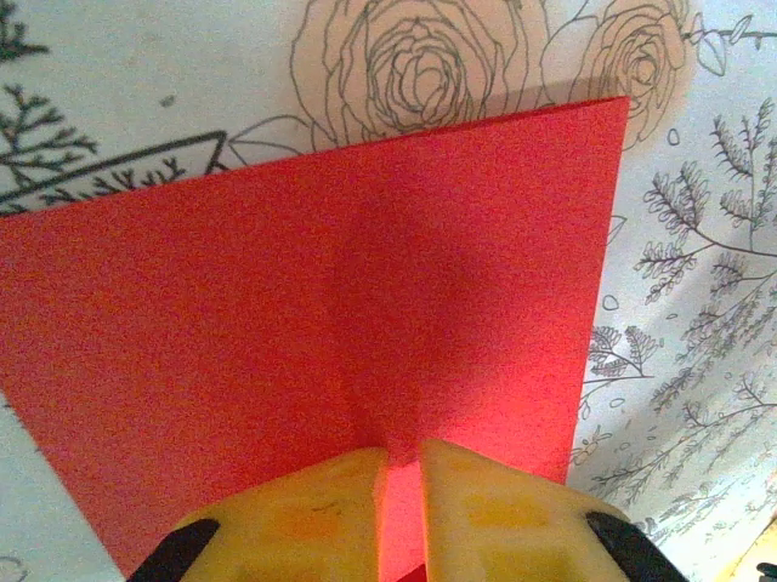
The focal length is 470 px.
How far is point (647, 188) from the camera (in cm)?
9.8
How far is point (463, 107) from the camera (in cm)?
6.9
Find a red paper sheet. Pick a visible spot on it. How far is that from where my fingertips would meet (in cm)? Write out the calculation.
Where the fingertips would meet: pixel (401, 464), depth ≈ 9.4 cm
Red paper sheet: pixel (214, 334), depth ≈ 6.4 cm
Forward = object depth - fingertip depth = 6.4 - 9.4 = -3.0 cm
Right of the fingertips ≈ -2.6 cm
Down from the fingertips ≈ -2.9 cm
Straight-line distance = sqrt(forward^2 + right^2 + down^2) = sqrt((-3.0)^2 + (-2.6)^2 + (-2.9)^2) = 4.9 cm
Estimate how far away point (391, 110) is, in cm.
6.4
